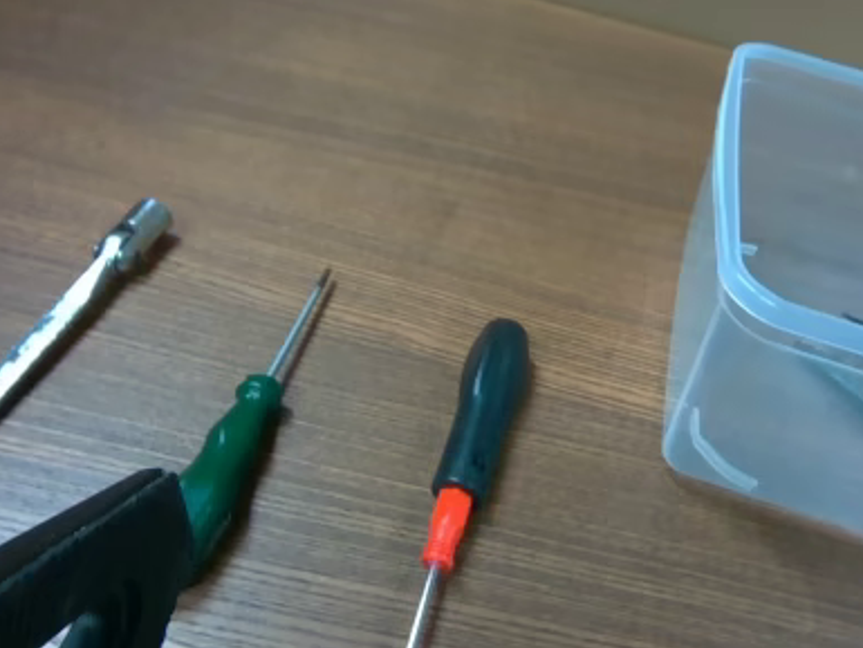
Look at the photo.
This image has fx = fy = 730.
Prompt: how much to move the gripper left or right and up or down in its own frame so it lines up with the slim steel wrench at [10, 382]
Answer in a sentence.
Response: Move the gripper 174 millimetres to the left and 73 millimetres down.

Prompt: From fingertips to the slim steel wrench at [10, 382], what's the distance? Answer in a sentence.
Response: Right now, the slim steel wrench at [10, 382] is 226 millimetres from the gripper tips.

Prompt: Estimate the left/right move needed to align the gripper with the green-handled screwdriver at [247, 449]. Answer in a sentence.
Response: The side-to-side move that centers the gripper on the green-handled screwdriver at [247, 449] is 92 millimetres to the left.

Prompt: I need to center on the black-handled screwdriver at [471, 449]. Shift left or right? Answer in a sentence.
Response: Compared with the jaws, the black-handled screwdriver at [471, 449] is off to the left.

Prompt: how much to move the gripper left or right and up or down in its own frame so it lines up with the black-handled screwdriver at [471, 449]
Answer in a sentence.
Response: The gripper should go 21 millimetres to the left and 92 millimetres down.

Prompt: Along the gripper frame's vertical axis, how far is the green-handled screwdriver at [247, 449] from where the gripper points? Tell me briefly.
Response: You'd move 87 millimetres down.

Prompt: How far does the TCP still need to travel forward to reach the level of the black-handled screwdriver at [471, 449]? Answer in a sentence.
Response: The axial distance from the jaws to the black-handled screwdriver at [471, 449] is 115 millimetres.

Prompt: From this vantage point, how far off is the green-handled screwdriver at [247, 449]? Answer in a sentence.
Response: The image puts the green-handled screwdriver at [247, 449] at a depth of 232 millimetres.

